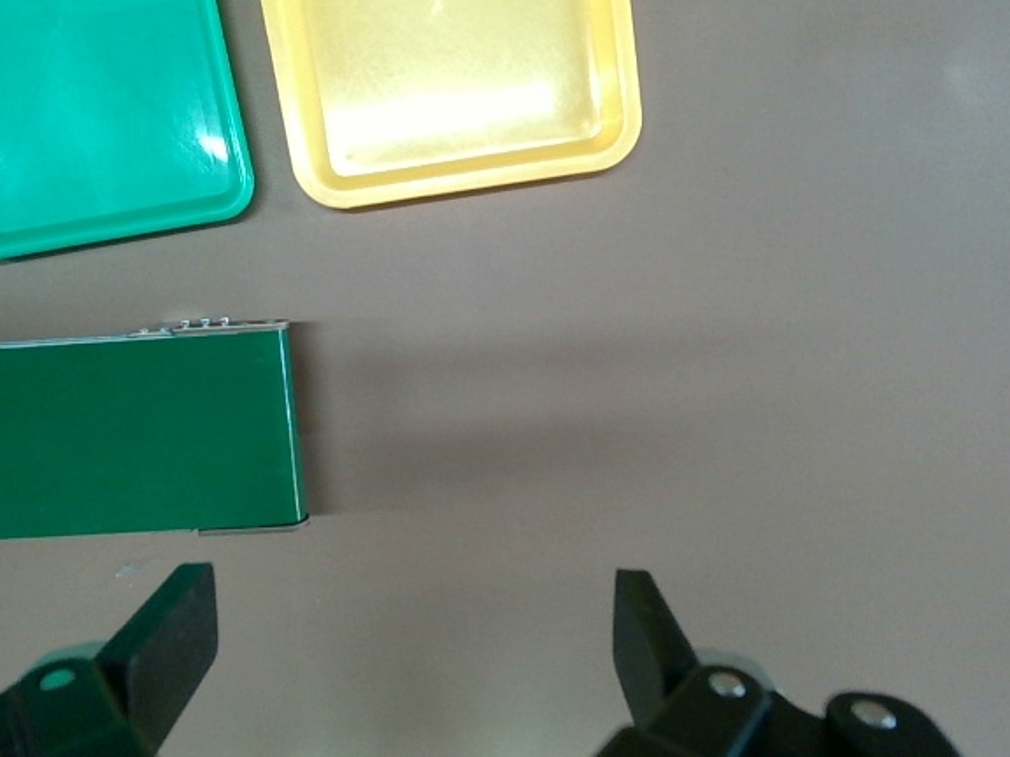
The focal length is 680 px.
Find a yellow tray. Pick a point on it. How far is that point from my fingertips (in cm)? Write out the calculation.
Where the fingertips would meet: at (420, 586), depth ≈ 16.4 cm
Yellow tray: at (455, 55), depth ≈ 51.6 cm
Forward = object depth - fingertip depth = 51.6 - 16.4 = 35.2 cm
Right of the fingertips ≈ 0.3 cm
Down from the fingertips ≈ -27.6 cm
Straight-line distance = √(forward² + right² + down²) = √(35.2² + 0.3² + (-27.6)²) = 44.7 cm
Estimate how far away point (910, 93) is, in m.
0.52
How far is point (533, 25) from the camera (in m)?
0.51
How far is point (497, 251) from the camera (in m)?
0.54
